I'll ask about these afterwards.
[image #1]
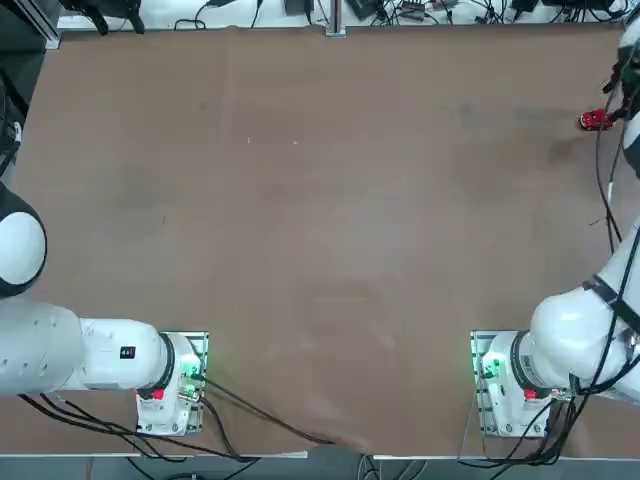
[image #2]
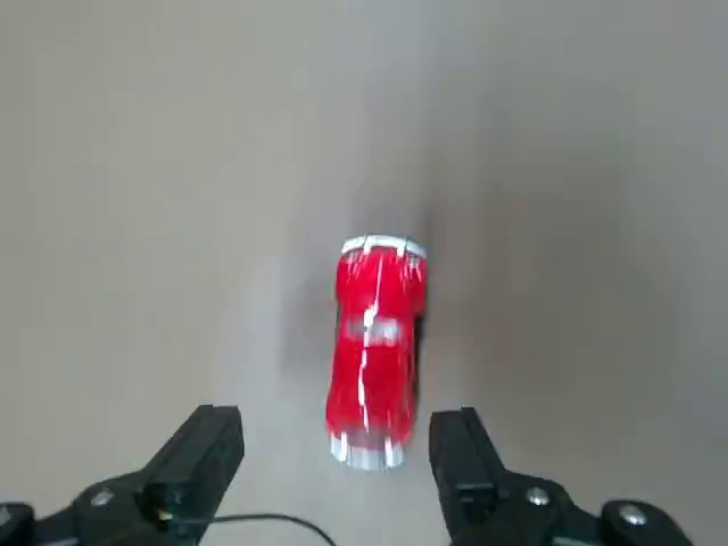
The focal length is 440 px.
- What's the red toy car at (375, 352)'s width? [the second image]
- About 4.3cm
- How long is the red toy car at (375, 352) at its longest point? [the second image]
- About 11.8cm
